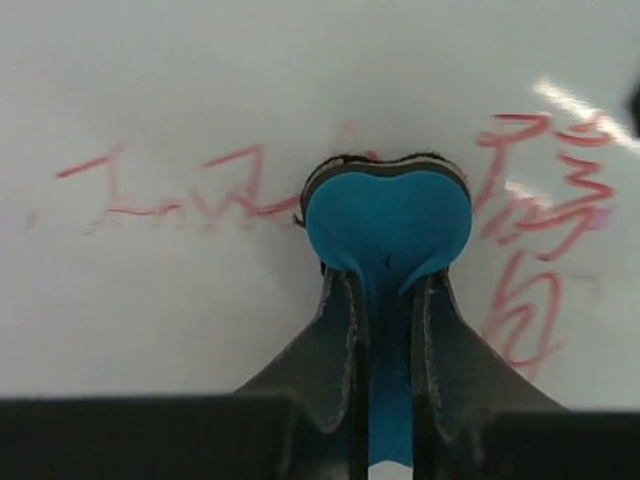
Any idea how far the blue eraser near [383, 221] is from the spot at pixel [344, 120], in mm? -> The distance is about 27 mm.
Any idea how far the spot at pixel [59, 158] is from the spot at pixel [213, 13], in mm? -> The distance is about 49 mm.
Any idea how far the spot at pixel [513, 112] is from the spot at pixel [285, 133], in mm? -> The distance is about 50 mm.
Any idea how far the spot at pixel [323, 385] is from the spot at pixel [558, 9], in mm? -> The distance is about 91 mm.
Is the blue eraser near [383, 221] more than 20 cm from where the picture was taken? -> nope
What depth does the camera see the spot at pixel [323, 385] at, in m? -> It's about 0.083 m away.
